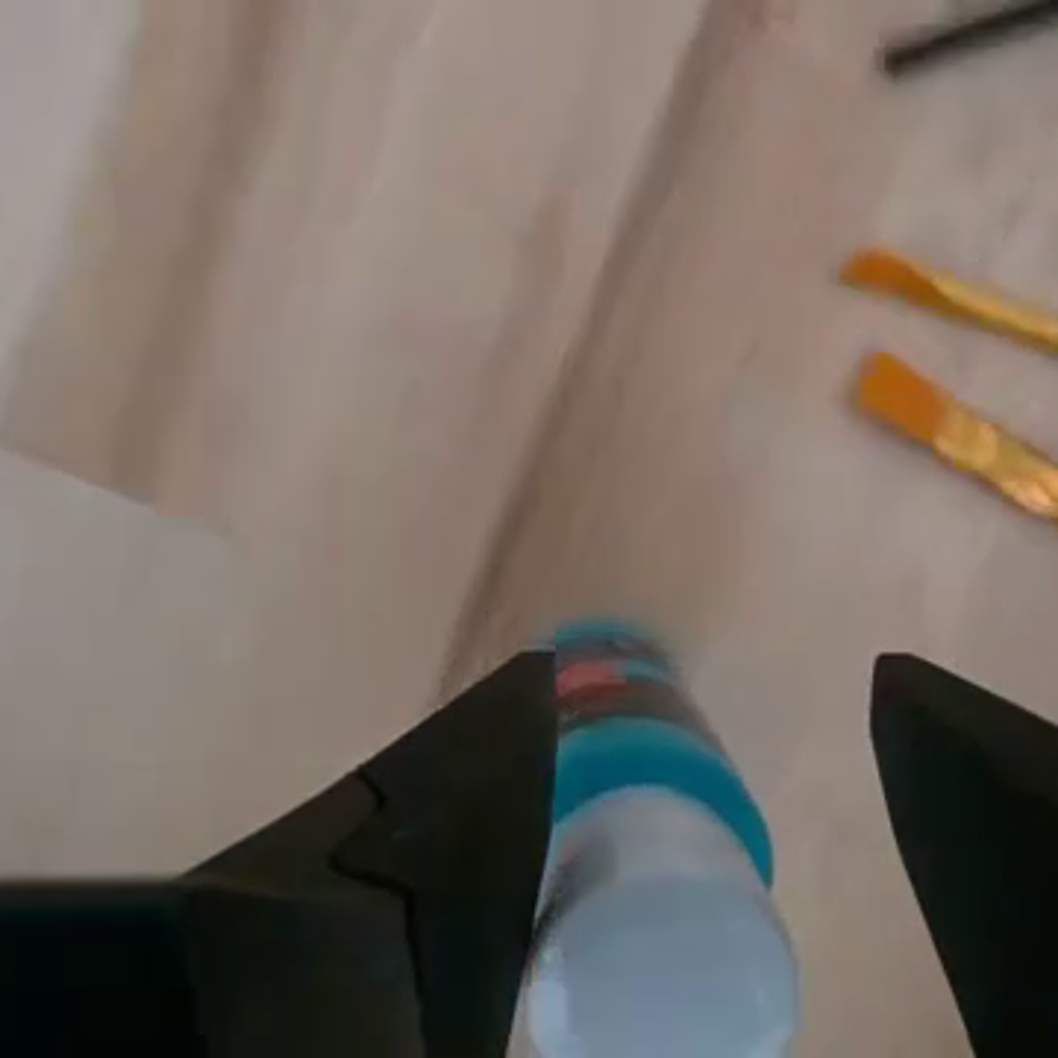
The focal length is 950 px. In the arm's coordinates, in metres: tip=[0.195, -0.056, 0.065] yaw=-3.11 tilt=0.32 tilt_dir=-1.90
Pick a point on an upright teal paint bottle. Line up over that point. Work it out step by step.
Upright teal paint bottle: at (642, 853)
Going straight down, the gripper lands at: (642, 617)
Gap right in the picture ≈ -0.011 m
Gap up in the picture ≈ -0.010 m
Picture right, in the arm's axes = (cos(yaw), sin(yaw)) = (cos(-3.11), sin(-3.11)) = (-1.000, -0.032)
Picture up, in the arm's axes = (-sin(yaw), cos(yaw)) = (0.032, -1.000)
Move = gap right · picture right + gap up · picture up = -0.011 · (-1.000, -0.032) + (-0.010) · (0.032, -1.000) = (0.011, 0.010) m
Goal = tip + move = (0.195, -0.056) + (0.011, 0.010) = (0.206, -0.046) m
Distance to move = √(0.011² + 0.010²) = 0.015 m
Already lined up (within 0.02 m)? 0.015 < 0.02, so yes
